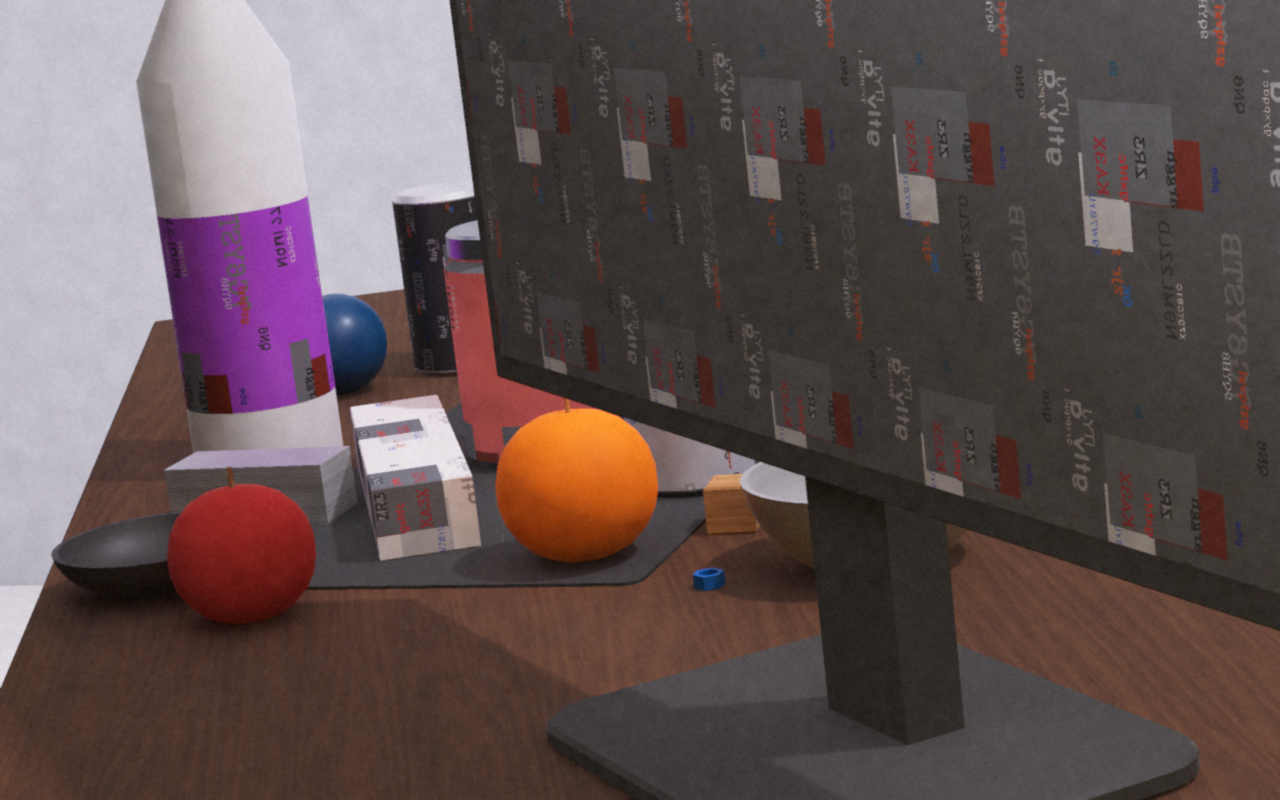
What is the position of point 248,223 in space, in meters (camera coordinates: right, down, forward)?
(-0.222, -0.100, 1.499)

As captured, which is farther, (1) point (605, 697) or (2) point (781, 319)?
(1) point (605, 697)

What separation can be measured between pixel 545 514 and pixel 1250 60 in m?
0.59

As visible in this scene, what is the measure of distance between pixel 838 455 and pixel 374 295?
1.21 metres

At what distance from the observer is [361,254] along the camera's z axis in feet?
15.18

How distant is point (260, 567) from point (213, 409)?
331mm

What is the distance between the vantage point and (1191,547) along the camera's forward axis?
0.77 meters

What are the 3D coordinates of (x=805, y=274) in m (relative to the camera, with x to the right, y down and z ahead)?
(0.059, -0.044, 0.934)

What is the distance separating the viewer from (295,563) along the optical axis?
1.22 metres

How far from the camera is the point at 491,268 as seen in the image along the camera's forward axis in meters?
1.19

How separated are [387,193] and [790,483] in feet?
11.12

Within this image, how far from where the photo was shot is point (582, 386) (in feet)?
3.69

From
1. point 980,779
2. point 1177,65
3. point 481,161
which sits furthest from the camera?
point 481,161

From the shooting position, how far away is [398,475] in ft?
4.36

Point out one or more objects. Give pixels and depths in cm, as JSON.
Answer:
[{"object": "cube", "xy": [727, 507], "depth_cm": 129.4}, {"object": "box", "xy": [414, 478], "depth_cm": 131.9}]

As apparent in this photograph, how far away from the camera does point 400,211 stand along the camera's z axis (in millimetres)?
1741

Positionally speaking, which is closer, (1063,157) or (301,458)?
(1063,157)

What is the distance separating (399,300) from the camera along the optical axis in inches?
81.65
